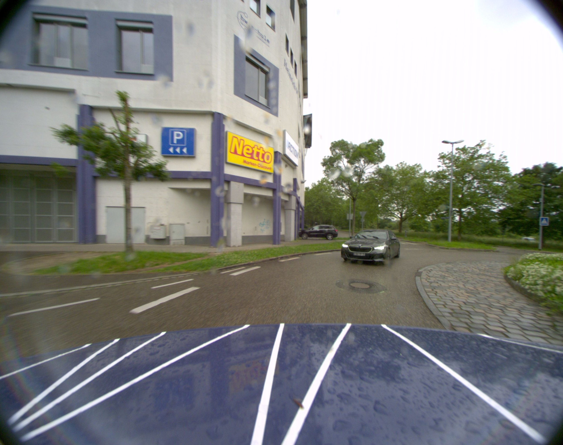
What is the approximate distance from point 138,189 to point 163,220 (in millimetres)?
2245

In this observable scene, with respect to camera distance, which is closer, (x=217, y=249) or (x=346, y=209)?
(x=217, y=249)

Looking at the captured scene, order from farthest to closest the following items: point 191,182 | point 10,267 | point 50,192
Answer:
point 50,192 → point 191,182 → point 10,267

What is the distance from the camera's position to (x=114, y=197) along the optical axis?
11.3 metres

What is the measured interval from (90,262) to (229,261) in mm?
4880

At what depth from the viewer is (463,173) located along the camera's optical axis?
79.3ft

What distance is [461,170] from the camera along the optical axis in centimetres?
2300

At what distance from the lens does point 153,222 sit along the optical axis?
11459 millimetres

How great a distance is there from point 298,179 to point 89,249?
57.7 ft

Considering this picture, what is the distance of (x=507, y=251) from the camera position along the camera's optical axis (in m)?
16.7

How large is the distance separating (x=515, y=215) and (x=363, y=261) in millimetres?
29076

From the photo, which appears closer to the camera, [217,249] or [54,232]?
[217,249]

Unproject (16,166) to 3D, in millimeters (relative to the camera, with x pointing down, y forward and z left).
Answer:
(-3145, 10798, 14522)

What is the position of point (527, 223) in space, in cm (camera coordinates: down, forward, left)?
(-22, 2573, -3184)

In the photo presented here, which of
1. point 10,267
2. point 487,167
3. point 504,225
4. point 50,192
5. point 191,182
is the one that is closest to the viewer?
point 10,267

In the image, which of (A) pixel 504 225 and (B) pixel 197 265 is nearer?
(B) pixel 197 265

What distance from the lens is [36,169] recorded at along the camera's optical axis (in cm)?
1152

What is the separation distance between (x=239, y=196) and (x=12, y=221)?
1418 cm

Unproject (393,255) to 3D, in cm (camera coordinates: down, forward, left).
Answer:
(139, 893, -501)

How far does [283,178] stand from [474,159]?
75.8 feet

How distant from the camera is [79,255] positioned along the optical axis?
28.4 feet

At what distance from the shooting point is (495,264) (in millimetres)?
9395

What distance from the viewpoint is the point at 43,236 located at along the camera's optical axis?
12.6m
